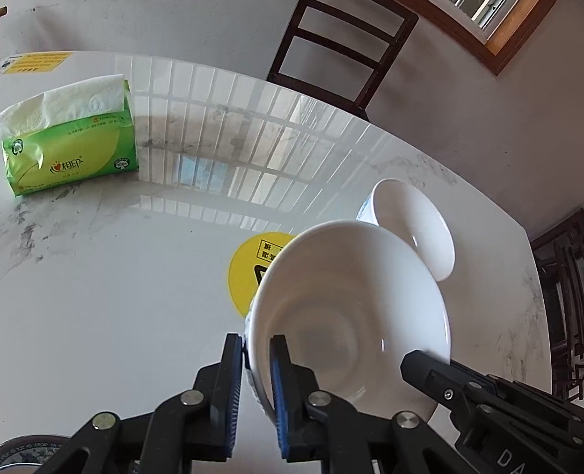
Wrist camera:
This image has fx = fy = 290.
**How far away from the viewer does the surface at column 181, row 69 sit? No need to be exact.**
36 cm

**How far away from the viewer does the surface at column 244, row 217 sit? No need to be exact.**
27 cm

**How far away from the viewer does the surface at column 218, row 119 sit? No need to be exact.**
33 cm

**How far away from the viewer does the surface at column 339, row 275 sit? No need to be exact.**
16 cm

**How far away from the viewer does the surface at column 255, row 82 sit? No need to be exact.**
40 cm

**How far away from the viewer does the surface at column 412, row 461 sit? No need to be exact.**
5 cm

